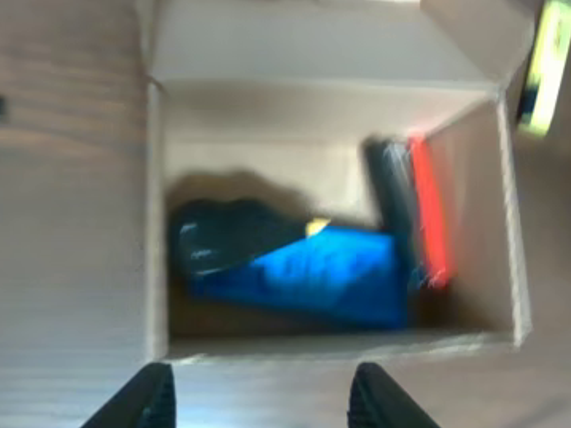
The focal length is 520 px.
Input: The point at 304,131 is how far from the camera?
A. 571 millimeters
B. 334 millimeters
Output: B. 334 millimeters
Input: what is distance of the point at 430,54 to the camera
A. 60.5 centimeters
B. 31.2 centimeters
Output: B. 31.2 centimeters
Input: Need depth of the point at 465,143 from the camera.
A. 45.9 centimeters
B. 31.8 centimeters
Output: B. 31.8 centimeters
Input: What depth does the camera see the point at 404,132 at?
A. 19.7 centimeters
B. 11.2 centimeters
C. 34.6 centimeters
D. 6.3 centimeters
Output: C. 34.6 centimeters
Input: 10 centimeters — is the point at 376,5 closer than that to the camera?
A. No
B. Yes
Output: A. No
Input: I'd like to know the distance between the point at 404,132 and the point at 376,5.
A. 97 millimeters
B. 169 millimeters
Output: A. 97 millimeters
